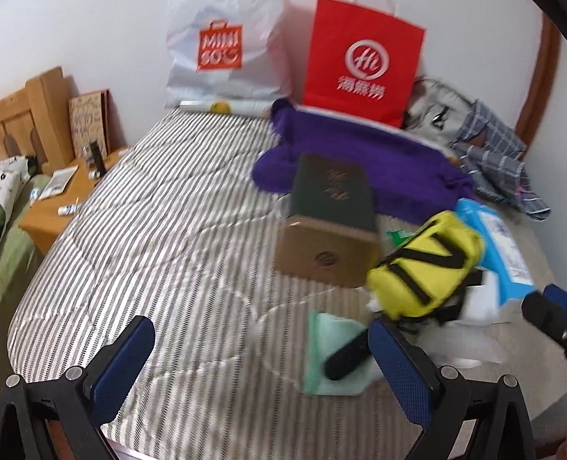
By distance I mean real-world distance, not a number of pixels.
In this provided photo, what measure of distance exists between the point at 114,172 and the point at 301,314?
31.8 cm

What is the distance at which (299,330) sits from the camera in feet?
0.64

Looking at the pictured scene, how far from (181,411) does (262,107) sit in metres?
0.48

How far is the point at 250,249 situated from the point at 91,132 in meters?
0.72

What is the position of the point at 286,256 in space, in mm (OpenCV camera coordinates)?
(2, 22, 211)

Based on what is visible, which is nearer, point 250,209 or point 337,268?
point 337,268

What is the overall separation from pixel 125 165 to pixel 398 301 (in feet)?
1.25

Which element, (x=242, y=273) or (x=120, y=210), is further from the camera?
(x=120, y=210)

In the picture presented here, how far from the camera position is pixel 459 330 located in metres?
0.17

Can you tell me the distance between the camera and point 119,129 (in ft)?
2.10

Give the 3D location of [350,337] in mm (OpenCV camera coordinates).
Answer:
(58, 89, 197)

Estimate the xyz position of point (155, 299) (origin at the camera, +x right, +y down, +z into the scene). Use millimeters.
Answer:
(-109, 58, 192)

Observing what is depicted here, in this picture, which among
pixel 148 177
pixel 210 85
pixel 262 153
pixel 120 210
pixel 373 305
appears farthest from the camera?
pixel 210 85

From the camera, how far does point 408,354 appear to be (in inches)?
3.02

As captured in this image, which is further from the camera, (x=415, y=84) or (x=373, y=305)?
(x=415, y=84)

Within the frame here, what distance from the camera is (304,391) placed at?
16.1 centimetres

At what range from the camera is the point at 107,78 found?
1.684ft

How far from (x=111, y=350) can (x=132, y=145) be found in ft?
2.64

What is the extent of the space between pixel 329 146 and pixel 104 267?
37.2 centimetres

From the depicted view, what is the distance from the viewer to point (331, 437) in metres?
0.14

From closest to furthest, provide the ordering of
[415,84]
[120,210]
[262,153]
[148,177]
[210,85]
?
[120,210]
[148,177]
[262,153]
[210,85]
[415,84]

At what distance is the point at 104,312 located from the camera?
0.17m

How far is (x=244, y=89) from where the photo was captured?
1.407 feet
